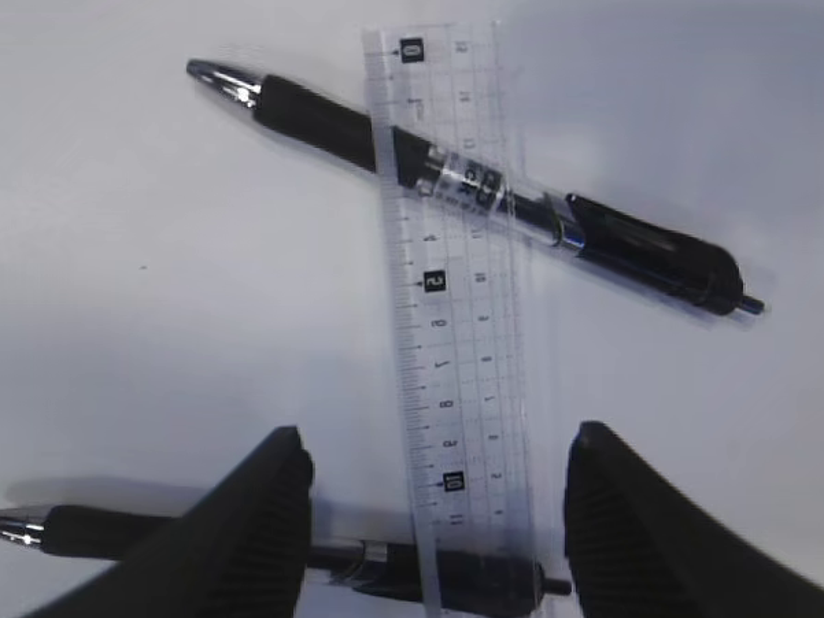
fingers-to-ruler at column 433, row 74 vertical offset, tool frame: 5.8 cm up
gripper tip distance to the pen at column 675, row 263: 8.2 cm
